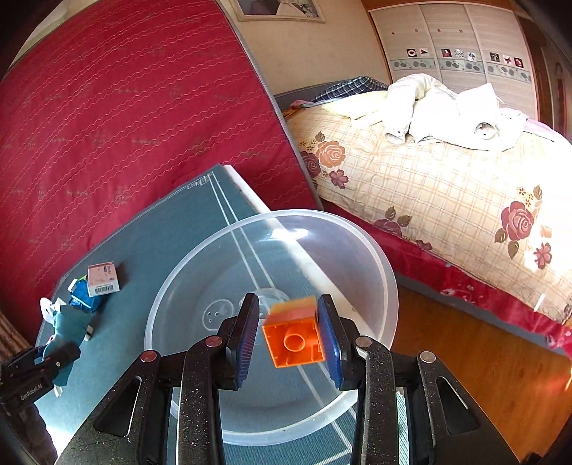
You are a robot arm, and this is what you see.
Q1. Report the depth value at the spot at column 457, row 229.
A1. Approximately 56.2 centimetres.

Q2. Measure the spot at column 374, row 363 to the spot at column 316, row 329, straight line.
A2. About 4.7 centimetres apart.

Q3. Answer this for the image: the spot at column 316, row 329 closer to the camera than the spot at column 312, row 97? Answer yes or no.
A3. yes

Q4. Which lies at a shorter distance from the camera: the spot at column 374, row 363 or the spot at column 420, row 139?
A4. The spot at column 374, row 363 is nearer the lens.

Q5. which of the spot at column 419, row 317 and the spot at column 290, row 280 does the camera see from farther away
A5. Probably the spot at column 419, row 317.

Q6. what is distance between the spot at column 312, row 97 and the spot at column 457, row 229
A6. The distance is about 146.5 centimetres.

